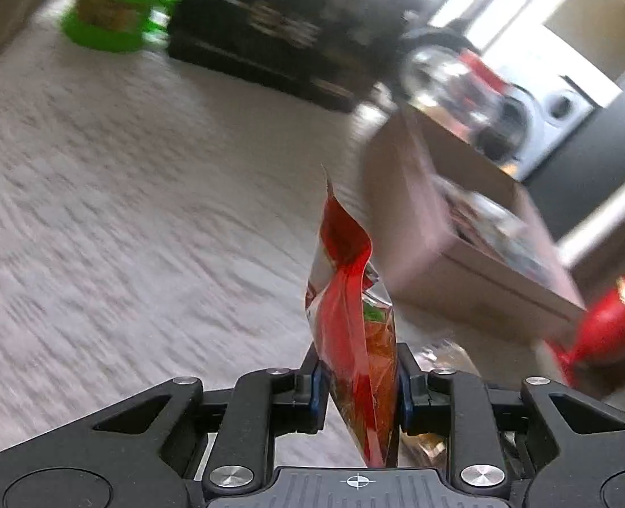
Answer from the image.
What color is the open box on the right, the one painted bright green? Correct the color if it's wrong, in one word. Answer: Pink
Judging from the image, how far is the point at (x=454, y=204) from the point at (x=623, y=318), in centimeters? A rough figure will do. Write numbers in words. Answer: one hundred thirty-one centimetres
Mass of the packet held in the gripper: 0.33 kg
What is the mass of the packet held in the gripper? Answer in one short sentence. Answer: The packet's mass is 0.33 kg.
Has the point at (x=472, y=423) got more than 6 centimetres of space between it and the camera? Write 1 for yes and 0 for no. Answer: 1
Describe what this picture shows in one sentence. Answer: A black gripper holds a shiny packet upright above a pale, wrinkled surface, with an open box, a clear container and a front-loading washing machine blurred in the background.
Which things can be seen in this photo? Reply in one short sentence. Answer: There is a gripper, a shiny packet, an open box, a clear jar, a washing machine, a black box, a green container and a red object on the right.
